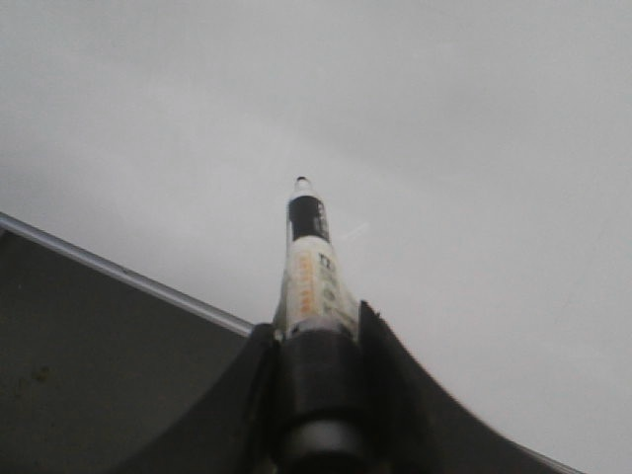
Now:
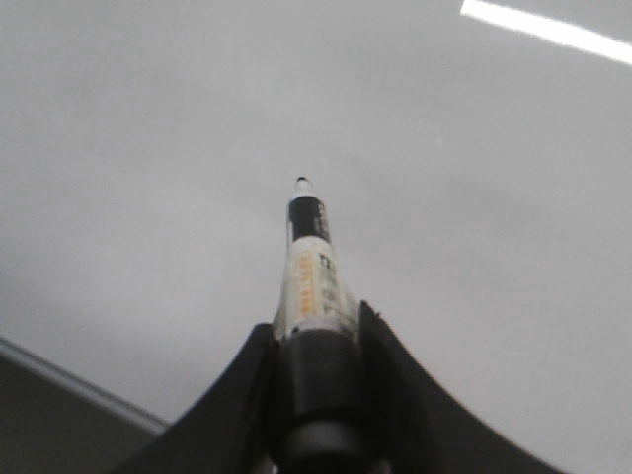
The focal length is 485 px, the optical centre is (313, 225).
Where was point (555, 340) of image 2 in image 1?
[513, 217]
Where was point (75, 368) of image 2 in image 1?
[98, 255]
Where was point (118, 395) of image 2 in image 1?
[138, 277]
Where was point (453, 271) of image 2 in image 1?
[429, 159]
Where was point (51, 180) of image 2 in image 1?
[66, 80]
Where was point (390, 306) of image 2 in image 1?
[374, 193]
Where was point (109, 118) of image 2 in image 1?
[117, 20]
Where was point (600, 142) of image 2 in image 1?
[560, 39]
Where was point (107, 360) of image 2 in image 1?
[127, 247]
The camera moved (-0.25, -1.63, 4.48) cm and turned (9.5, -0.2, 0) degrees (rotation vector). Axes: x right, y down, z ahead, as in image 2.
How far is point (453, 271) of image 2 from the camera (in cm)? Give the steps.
In image 1: (429, 159)
Lens distortion: small
Without the rotation = (429, 159) rotated by (-9.5, 0.2, 0) degrees = (430, 240)
Disparity in y = 240 - 271 = -31 px
Pixels from centre = 240 - 225 = 15 px
Depth = (focal length × move down - pixels from centre × move ahead) / disparity = (485 × (-1.63) - 15 × 4.48) / (-31) = (-790.55 - 67.2) / (-31) = -857.75 / (-31) = 27.7 cm
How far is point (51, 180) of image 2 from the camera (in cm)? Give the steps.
In image 1: (66, 80)
Lens distortion: small
Without the rotation = (66, 80) rotated by (-9.5, 0.2, 0) degrees = (77, 164)
Disparity in x = 77 - 51 = 26 px
Pixels from centre = 77 - 313 = -236 px
Depth = (focal length × move right - pixels from centre × move ahead) / disparity = (485 × (-0.25) - (-236) × 4.48) / 26 = (-121.25 - (-1057.28)) / 26 = 936.03 / 26 = 36.0 cm
